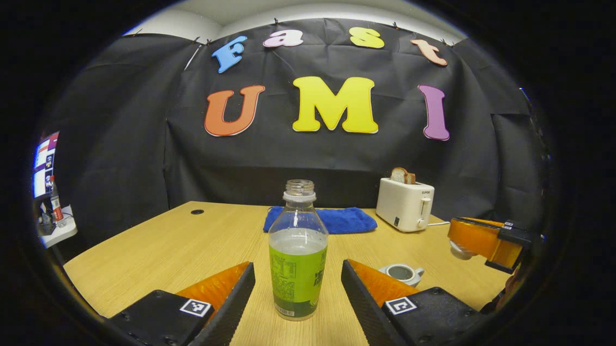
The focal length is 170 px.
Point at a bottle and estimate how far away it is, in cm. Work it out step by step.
Location: (297, 250)
Edge pixels: (269, 249), (327, 249)
Size in the image = 327 - 269 = 58 px
Actual size ~ 5.1 cm
Distance from the camera = focal length * actual size / size in the image = 170 * 5.1 / 58 = 14.9 cm
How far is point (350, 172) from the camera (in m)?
0.615
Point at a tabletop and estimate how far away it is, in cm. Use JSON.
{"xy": [177, 245], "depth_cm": 32.8}
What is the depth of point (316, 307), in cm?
17.6
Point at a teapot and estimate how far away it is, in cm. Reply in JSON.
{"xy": [403, 273], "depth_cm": 19.0}
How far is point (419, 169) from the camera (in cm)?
58.5
